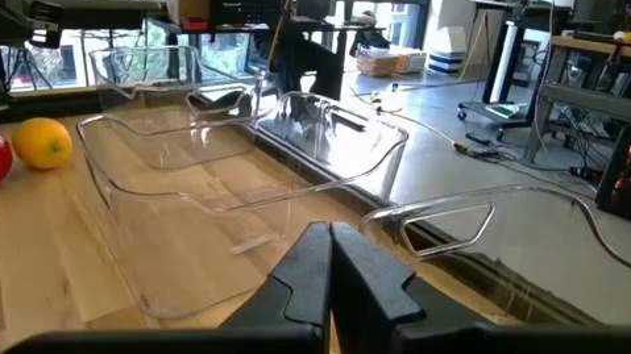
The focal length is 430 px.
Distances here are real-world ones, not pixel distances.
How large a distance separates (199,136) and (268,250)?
0.29 m

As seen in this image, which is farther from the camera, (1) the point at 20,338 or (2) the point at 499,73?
(2) the point at 499,73

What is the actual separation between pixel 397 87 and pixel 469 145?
1.78m

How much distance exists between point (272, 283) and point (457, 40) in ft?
20.79

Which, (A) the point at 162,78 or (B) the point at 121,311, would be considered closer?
(B) the point at 121,311

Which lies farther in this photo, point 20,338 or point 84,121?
point 84,121

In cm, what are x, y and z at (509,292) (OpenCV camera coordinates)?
(14.9, 9.0, 34.1)

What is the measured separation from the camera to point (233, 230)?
1.346 ft

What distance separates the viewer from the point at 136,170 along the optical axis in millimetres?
508

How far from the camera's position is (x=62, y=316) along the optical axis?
0.960 ft

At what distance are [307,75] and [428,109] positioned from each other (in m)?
1.44

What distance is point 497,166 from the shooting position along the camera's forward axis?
10.028ft

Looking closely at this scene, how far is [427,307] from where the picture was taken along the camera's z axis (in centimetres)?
6.5

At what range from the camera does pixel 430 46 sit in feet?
19.15

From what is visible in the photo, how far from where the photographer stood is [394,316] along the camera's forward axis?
2.45 inches

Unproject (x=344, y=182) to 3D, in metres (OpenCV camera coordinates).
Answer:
(0.031, 0.006, 0.470)

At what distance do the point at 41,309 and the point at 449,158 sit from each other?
3.06m

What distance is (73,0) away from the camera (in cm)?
94.4

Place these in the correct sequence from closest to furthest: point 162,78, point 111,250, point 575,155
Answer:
point 111,250, point 162,78, point 575,155

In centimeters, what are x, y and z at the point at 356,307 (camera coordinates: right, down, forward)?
(0.7, 2.3, 7.8)

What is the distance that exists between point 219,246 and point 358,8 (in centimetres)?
530.1

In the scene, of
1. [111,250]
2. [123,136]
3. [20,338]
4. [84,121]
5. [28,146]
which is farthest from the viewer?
[84,121]

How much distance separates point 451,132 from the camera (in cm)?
367.2
